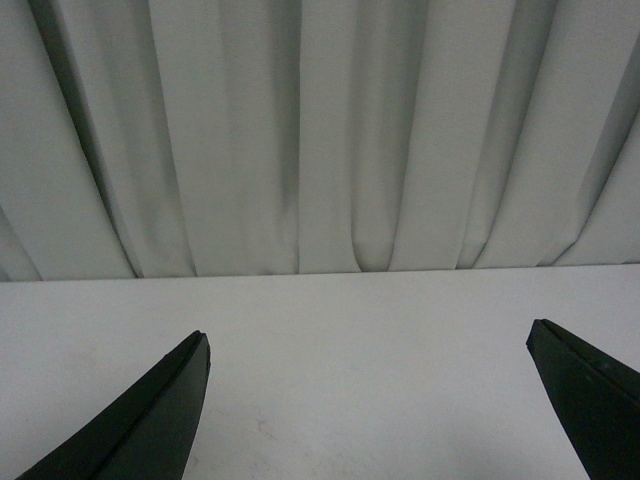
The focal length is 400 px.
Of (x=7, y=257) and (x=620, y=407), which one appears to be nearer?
(x=620, y=407)

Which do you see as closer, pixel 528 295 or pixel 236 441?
pixel 236 441

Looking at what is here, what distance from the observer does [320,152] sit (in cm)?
44.1

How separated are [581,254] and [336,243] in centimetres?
35.6

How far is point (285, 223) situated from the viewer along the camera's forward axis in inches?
20.36

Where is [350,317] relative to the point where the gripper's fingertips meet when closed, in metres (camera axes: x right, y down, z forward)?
(0.030, 0.069, 0.401)

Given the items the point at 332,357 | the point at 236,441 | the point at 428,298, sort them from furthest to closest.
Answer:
1. the point at 428,298
2. the point at 332,357
3. the point at 236,441

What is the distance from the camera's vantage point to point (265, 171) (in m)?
0.466

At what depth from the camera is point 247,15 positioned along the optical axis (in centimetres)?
37.5

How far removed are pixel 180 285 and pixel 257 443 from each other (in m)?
0.274

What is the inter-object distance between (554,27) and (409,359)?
36.4cm

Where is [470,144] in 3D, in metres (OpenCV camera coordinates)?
(0.165, -0.110, 0.435)

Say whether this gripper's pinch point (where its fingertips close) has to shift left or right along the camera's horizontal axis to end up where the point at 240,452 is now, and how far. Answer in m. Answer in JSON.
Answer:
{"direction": "left", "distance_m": 0.078}

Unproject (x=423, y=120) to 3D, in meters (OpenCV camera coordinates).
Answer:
(0.109, -0.131, 0.420)

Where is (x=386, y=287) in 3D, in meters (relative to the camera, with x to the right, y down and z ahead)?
(0.091, 0.059, 0.551)

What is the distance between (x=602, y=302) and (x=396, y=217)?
29.5 cm

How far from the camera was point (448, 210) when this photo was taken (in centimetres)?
49.4

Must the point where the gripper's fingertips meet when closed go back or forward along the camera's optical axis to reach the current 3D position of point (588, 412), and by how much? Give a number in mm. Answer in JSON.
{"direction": "back", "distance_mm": 21}

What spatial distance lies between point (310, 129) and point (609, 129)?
0.338 metres

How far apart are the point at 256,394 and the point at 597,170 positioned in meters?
0.475

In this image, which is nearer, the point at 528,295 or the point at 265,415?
the point at 265,415

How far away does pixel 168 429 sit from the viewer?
82mm

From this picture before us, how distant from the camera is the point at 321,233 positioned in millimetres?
518

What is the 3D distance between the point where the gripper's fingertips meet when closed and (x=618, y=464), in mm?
57

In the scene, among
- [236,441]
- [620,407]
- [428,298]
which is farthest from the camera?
[428,298]

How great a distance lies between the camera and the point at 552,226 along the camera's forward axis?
1.698 feet

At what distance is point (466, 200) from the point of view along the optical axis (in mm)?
483
